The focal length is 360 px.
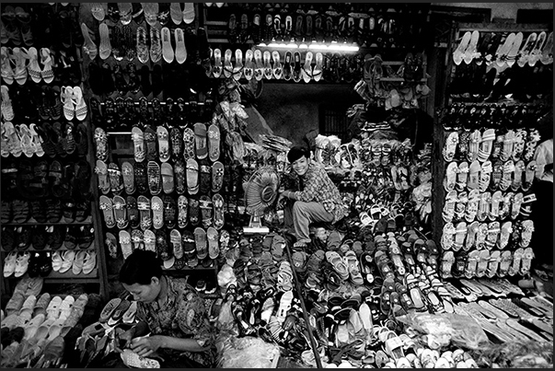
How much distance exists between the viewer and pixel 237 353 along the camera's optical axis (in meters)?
2.79

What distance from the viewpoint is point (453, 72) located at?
11.7ft

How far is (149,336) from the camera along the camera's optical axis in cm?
211

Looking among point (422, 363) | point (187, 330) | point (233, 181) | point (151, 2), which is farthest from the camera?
point (233, 181)

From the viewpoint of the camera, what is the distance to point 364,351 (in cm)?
282

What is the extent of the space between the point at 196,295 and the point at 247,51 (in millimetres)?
2572

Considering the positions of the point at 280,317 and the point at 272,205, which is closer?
the point at 280,317

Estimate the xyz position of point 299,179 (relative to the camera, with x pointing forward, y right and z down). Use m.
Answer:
(4.10, 0.25, -0.06)

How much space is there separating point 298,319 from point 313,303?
0.82 ft

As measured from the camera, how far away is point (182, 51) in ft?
10.9

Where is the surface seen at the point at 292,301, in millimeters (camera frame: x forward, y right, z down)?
(3260, 132, 1036)

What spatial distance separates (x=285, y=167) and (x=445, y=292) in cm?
206

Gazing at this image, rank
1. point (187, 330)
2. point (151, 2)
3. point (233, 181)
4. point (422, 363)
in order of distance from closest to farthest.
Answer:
point (187, 330) → point (422, 363) → point (151, 2) → point (233, 181)

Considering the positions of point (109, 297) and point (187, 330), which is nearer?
point (187, 330)

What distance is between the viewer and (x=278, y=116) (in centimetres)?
474

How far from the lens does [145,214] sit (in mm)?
3518

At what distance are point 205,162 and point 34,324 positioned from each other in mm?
1992

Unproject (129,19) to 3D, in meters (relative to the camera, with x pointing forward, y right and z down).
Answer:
(3.26, -1.33, -1.48)

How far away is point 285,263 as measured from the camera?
11.9 ft

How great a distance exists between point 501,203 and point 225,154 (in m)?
2.86

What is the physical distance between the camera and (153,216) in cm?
354

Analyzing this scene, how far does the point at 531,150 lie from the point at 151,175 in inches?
148

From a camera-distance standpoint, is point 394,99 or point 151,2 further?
point 394,99
